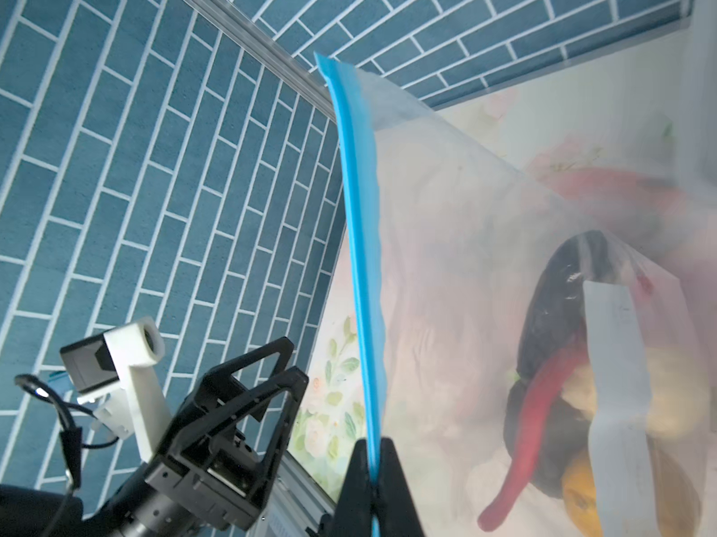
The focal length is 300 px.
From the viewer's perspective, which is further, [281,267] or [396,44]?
[281,267]

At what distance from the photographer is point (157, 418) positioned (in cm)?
20.4

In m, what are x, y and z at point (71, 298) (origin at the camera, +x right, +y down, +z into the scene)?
(-0.415, 0.042, 0.455)

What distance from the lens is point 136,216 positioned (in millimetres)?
500

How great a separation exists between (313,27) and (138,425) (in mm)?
597

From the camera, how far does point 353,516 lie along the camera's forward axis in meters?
0.063

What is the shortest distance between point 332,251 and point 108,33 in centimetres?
50.0

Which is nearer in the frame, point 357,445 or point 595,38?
point 357,445

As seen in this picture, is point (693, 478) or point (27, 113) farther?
point (27, 113)

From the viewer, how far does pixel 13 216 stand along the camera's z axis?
0.418m

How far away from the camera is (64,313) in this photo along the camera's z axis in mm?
452

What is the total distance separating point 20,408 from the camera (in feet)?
1.423

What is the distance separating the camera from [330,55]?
1.927 feet

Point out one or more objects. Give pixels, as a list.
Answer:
- zip-top bag [469, 279]
- food [552, 372]
- zipper [359, 233]

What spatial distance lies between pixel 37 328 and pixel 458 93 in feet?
2.483

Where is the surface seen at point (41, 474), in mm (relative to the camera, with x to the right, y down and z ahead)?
(-459, 279, 446)

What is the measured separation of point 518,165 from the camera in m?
0.442

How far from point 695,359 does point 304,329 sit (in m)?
0.635
